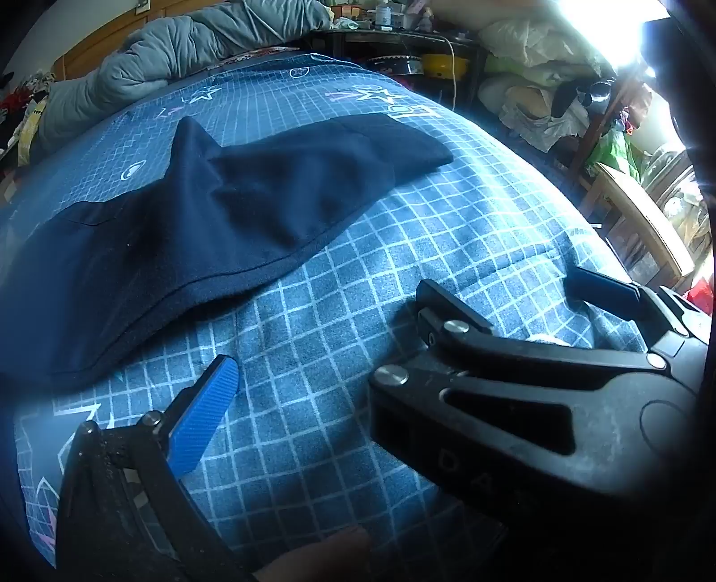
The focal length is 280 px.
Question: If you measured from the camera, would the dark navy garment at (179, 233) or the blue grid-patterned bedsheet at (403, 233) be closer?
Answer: the dark navy garment

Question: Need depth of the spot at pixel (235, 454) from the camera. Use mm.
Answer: 84 mm

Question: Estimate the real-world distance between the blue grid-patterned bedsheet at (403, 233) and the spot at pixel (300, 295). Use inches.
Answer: 2.3 in

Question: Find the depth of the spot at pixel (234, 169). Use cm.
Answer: 14.4 cm

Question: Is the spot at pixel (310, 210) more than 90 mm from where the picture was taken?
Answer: yes

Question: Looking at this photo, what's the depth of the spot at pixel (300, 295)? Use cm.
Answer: 11.8 cm

